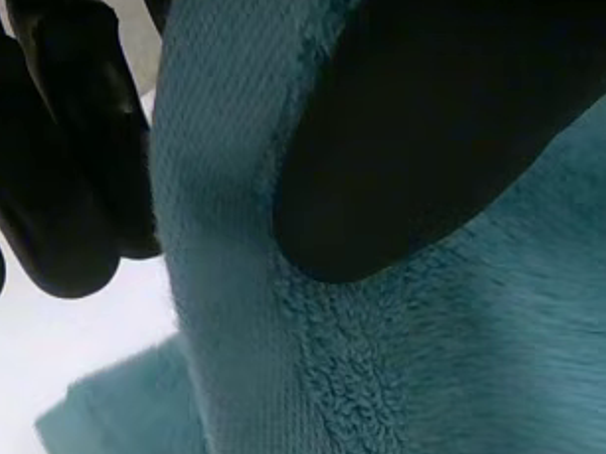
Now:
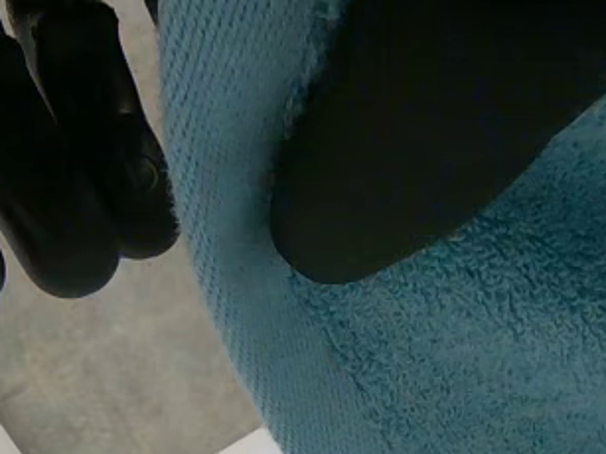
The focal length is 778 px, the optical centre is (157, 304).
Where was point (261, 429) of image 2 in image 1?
out of view
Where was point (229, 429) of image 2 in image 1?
out of view
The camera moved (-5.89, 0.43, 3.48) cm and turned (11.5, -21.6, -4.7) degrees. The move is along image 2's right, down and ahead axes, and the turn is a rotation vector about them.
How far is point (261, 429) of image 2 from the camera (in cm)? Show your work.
Same point in image 1: out of view, so can't triangulate
Depth ≈ 63.6 cm
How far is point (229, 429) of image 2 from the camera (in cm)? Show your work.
Same point in image 1: out of view, so can't triangulate
Depth ≈ 65.0 cm
